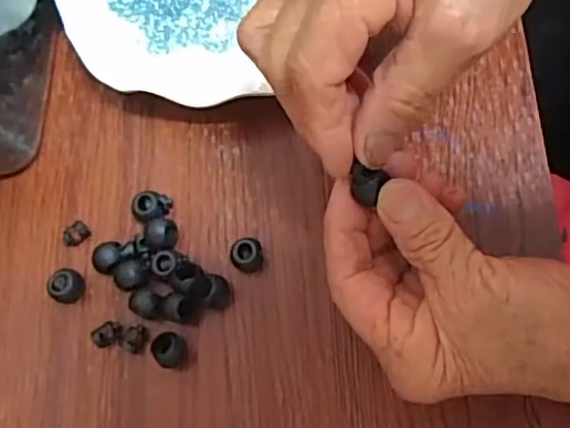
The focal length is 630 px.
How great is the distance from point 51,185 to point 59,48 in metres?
0.080

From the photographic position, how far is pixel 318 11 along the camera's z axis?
0.192 meters

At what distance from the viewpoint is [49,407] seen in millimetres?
307

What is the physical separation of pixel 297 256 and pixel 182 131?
9.4 centimetres

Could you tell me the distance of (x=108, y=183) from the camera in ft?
1.102

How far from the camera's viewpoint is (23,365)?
0.316 metres

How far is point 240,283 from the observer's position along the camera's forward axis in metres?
0.307

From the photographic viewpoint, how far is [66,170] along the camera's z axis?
34.4cm

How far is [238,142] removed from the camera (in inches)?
12.93

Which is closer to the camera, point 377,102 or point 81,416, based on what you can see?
point 377,102

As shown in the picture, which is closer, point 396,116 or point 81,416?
point 396,116

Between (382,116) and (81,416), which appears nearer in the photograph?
(382,116)

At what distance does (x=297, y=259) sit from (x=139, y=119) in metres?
0.117

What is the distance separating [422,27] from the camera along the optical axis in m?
0.198

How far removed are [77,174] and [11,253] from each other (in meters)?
0.050

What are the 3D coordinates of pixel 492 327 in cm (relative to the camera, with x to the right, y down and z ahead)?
(7.3, 4.0, 21.5)

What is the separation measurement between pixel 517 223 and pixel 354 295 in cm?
10.6

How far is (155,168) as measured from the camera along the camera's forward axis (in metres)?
0.333

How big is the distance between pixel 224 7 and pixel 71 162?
11.6 cm

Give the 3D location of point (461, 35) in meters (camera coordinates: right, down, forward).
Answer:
(0.057, -0.058, 0.196)

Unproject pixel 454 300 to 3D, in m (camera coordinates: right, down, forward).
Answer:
(0.061, 0.030, 0.220)
